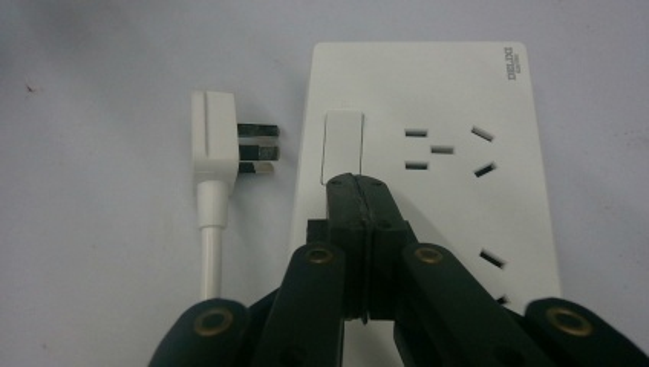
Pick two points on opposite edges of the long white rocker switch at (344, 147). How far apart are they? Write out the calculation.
Actual size ≈ 1.4 cm
Edge pixels: (324, 146), (362, 148)
Apparent size = √((362 - 324)² + (148 - 146)²) = 38 px
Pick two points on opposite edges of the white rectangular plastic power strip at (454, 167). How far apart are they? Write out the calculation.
Actual size ≈ 8.5 cm
Edge pixels: (300, 147), (545, 180)
Apparent size = √((545 - 300)² + (180 - 147)²) = 247 px
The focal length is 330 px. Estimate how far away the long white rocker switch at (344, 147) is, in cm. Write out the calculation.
Distance from the camera = focal length × actual size / apparent size = 330 × 1.4 / 38 = 12.2 cm
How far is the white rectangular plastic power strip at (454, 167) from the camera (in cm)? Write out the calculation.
Distance from the camera = focal length × actual size / apparent size = 330 × 8.5 / 247 = 11.4 cm
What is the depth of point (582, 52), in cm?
15.1
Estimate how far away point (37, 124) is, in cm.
16.9
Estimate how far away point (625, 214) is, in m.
0.128
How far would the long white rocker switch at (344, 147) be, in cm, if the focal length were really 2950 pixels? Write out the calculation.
Distance from the camera = focal length × actual size / apparent size = 2950 × 1.4 / 38 = 108.7 cm
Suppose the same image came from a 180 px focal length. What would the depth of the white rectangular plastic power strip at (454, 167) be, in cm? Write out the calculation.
Distance from the camera = focal length × actual size / apparent size = 180 × 8.5 / 247 = 6.2 cm
